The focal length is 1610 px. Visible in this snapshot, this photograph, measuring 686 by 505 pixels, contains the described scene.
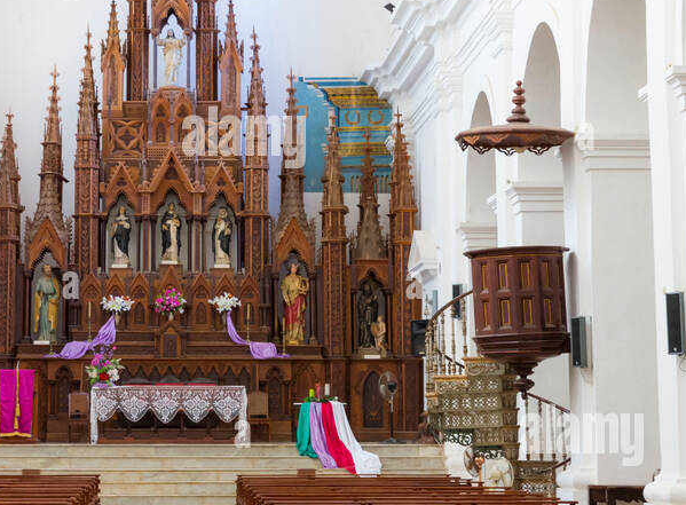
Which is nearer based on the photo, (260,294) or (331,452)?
(331,452)

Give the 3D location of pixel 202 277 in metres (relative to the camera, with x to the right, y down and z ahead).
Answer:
(-1.90, 0.34, 21.66)

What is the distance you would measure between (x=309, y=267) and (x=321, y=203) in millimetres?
1273

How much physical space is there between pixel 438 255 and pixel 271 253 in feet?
10.1

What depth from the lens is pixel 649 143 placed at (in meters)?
12.2

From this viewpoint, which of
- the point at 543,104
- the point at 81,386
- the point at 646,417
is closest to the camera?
the point at 646,417

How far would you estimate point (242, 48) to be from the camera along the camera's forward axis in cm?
2390

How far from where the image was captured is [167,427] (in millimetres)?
20564

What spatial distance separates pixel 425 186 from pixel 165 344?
4033mm

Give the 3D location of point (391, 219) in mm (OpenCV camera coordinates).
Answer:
(660, -461, 22331)

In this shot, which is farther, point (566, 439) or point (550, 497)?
point (566, 439)

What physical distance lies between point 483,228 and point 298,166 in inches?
216

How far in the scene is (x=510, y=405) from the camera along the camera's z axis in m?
14.5

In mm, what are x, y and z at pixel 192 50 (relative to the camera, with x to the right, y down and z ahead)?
(-2161, -2907, 23083)

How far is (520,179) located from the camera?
15.0m

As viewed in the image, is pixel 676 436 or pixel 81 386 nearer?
pixel 676 436

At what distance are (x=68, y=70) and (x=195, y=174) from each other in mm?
2923

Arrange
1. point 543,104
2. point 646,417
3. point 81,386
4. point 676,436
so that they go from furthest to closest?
1. point 81,386
2. point 543,104
3. point 646,417
4. point 676,436

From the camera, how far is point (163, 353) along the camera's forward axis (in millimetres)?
21179

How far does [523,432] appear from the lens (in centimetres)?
1512

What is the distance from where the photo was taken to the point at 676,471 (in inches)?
416

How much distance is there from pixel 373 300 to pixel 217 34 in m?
4.52

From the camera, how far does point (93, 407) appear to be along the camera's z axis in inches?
762
